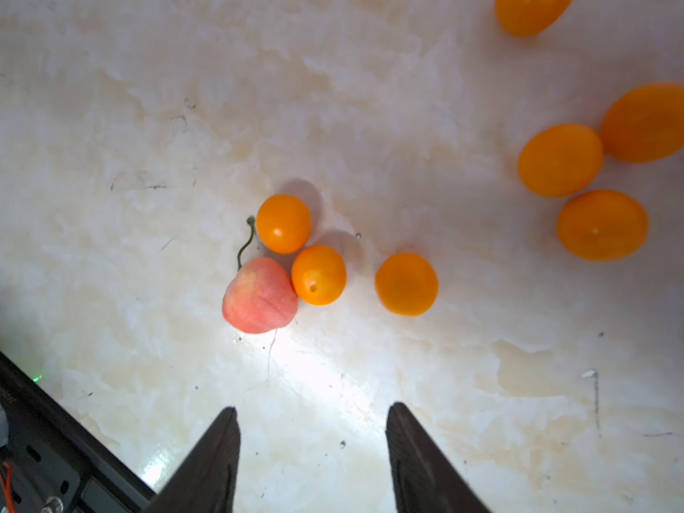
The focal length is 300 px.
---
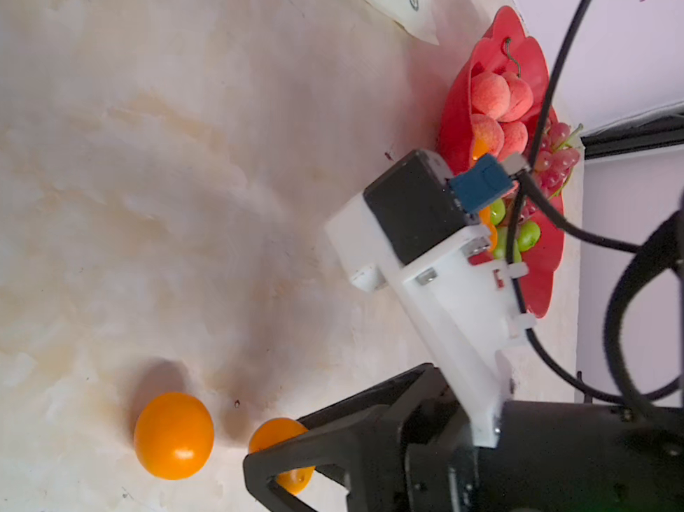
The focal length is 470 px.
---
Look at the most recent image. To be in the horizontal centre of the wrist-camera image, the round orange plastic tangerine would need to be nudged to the right.
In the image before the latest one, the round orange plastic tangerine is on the right.
